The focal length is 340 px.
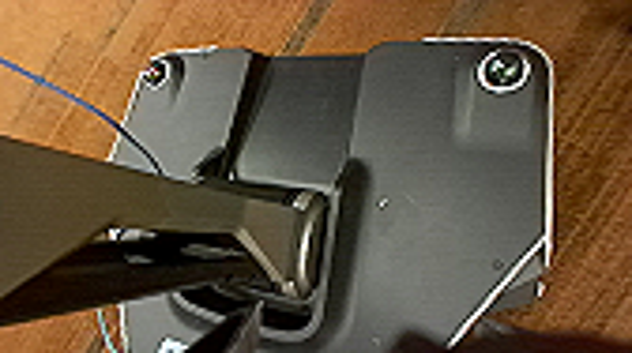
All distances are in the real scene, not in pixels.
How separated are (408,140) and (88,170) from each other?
0.35 meters

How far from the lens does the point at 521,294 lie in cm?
37.2

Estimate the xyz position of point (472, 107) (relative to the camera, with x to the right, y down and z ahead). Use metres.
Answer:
(0.193, -0.086, 0.418)

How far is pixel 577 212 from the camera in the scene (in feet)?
1.93

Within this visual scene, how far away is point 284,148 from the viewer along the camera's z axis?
52.1 centimetres

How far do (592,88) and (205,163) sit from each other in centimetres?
68.3

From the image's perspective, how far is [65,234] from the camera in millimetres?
158

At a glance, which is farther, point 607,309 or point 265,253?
point 607,309

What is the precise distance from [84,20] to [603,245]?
5.129ft

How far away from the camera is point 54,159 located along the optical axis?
0.15m

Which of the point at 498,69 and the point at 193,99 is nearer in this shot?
the point at 498,69

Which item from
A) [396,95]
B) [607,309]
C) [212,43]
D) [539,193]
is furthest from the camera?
[212,43]

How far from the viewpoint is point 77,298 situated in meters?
0.17

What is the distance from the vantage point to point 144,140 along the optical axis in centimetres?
57.4

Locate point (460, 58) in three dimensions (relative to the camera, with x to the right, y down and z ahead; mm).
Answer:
(187, -152, 436)

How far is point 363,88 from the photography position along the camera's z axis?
18.40 inches

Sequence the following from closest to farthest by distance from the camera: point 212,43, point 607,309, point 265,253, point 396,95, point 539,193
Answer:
1. point 265,253
2. point 539,193
3. point 396,95
4. point 607,309
5. point 212,43

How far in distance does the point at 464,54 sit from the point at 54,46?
1394 millimetres

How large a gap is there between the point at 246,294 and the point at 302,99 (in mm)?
297

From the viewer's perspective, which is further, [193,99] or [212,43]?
[212,43]

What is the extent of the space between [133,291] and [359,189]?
0.28 metres

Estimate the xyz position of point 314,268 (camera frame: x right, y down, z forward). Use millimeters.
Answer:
(-1, 104, 381)

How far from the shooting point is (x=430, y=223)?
0.40 m
